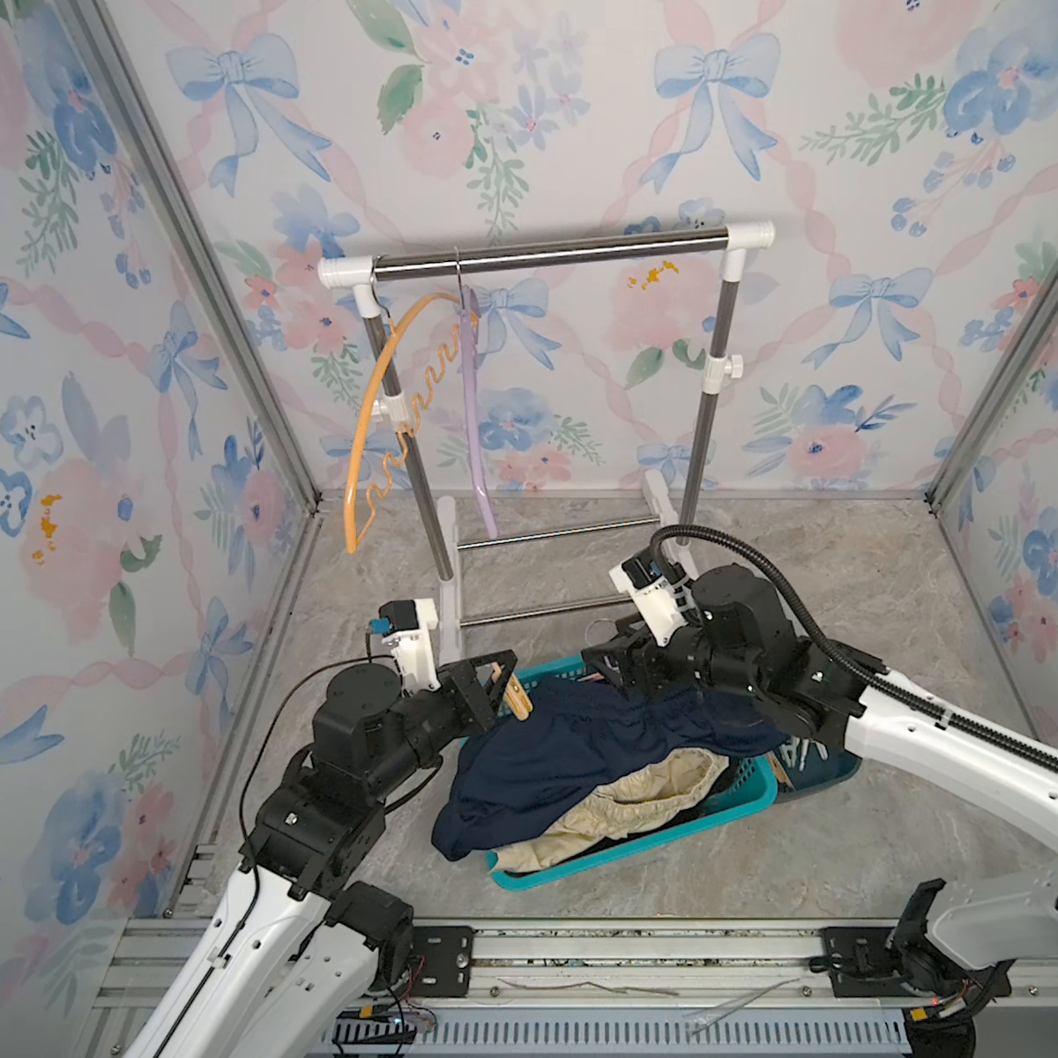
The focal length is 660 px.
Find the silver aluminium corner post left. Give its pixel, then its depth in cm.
(242, 339), 98.9 cm
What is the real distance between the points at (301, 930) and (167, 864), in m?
0.53
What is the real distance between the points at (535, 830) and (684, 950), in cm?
24.0
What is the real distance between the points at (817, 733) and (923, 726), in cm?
8.3
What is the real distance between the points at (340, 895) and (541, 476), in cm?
84.5
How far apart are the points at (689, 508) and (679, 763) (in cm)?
39.6
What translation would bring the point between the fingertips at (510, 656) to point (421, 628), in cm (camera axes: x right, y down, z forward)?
-7.6, -3.7, -7.3
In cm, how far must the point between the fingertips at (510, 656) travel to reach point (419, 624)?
11.4
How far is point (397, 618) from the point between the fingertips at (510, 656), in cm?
13.6
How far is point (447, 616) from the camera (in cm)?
102.0
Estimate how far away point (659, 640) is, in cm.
64.4
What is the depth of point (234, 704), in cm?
101.8
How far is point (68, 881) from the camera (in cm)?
69.0
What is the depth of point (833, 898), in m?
0.81
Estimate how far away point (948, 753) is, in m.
0.48
